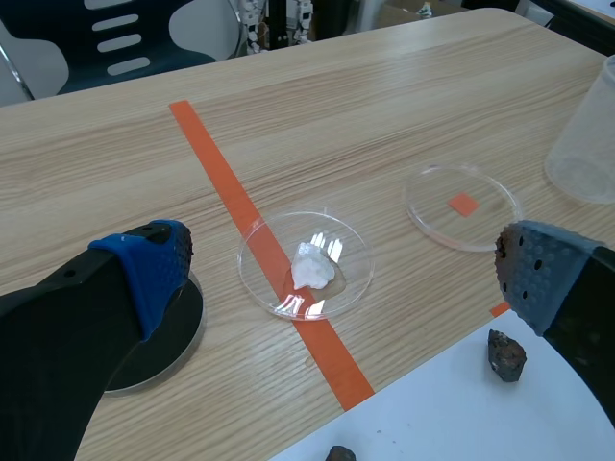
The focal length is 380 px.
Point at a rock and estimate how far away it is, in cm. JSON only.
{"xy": [506, 354], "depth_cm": 20.4}
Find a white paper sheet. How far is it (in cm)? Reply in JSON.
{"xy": [449, 410], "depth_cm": 20.2}
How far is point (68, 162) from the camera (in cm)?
31.0
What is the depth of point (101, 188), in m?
0.29
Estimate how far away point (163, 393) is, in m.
0.20
